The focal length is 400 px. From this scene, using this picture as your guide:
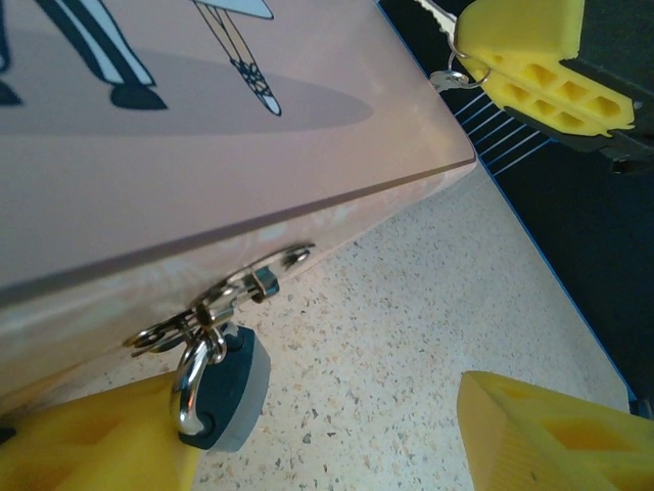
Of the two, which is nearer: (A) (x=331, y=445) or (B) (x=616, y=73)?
(B) (x=616, y=73)

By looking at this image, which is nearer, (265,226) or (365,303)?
(265,226)

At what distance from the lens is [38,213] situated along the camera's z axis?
0.047m

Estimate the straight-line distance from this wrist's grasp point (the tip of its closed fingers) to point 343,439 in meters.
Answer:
0.069

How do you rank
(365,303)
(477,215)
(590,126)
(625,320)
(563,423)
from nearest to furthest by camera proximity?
(563,423) < (590,126) < (365,303) < (477,215) < (625,320)

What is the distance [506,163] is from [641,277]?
0.230 m

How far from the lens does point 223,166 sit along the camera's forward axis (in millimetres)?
69

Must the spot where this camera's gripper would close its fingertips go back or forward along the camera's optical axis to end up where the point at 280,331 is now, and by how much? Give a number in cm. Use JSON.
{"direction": "forward", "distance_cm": 6.1}

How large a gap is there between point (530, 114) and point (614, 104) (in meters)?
0.030

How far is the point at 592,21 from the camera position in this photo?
0.377 feet

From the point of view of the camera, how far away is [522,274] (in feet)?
1.372

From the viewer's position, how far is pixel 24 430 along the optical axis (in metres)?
0.064

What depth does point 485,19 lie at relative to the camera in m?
0.132

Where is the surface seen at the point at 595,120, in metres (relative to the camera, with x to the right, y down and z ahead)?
(0.093, -0.043, 0.136)

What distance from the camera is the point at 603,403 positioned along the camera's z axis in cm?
39.4

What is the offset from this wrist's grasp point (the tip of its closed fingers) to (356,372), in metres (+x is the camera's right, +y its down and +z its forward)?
(0.011, 0.021, 0.079)

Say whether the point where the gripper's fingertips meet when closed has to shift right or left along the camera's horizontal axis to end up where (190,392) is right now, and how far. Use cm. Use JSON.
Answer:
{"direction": "left", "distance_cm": 2.6}

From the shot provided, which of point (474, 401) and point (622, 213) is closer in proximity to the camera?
point (474, 401)

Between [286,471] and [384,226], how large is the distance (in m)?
0.162

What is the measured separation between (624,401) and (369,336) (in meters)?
0.439

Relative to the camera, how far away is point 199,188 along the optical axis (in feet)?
0.209

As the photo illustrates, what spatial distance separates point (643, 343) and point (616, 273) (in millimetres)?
98

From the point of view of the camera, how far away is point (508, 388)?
0.079 meters

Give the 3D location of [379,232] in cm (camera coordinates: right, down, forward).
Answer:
(3.3, -0.8, 24.8)

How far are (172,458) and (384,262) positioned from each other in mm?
174

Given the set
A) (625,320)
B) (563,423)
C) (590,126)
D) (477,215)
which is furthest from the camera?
(625,320)

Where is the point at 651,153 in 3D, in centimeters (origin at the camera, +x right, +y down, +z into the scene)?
(11.9, -3.3, 14.4)
